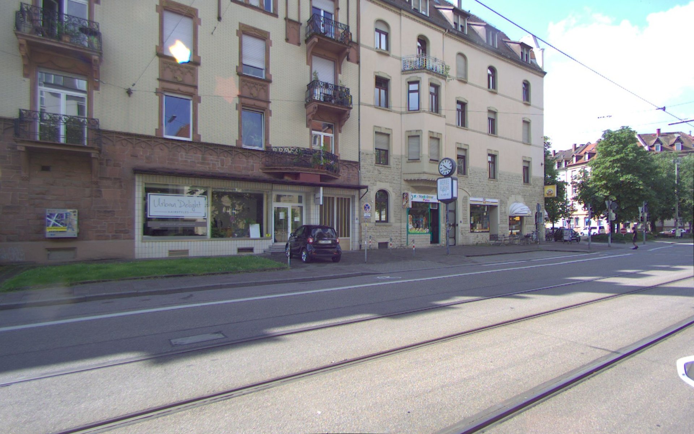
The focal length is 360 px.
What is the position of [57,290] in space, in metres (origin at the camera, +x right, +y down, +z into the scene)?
(-6.74, 1.57, 8.20)

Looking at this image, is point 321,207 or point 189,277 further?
point 321,207

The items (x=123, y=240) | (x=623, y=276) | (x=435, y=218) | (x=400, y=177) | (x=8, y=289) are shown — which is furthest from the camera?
(x=435, y=218)

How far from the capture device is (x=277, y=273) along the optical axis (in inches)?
449

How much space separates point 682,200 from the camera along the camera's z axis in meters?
52.0

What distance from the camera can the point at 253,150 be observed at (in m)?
17.7

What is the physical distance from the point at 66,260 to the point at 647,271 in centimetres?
2020

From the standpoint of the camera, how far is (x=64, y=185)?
13600 mm

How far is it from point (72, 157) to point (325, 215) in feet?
38.2

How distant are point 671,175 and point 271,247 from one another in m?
55.5

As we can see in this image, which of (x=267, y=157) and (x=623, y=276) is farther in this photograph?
(x=267, y=157)

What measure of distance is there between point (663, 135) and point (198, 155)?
94292 mm

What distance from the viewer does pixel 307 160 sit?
63.7 feet

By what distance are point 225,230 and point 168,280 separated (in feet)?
34.8

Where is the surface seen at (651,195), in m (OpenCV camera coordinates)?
(37.63, -2.84, 44.30)

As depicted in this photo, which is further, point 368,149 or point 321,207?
point 368,149

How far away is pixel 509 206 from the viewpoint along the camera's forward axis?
2988 cm

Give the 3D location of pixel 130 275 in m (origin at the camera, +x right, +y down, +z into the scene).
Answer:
(-6.11, 1.49, 9.90)

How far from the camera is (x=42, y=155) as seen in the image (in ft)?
43.7

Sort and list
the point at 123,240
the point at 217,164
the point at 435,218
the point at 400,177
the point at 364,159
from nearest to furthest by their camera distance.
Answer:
the point at 123,240
the point at 217,164
the point at 364,159
the point at 400,177
the point at 435,218

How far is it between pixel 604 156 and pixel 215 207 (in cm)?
4626

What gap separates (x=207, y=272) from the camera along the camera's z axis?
432 inches

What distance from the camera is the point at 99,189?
1421cm
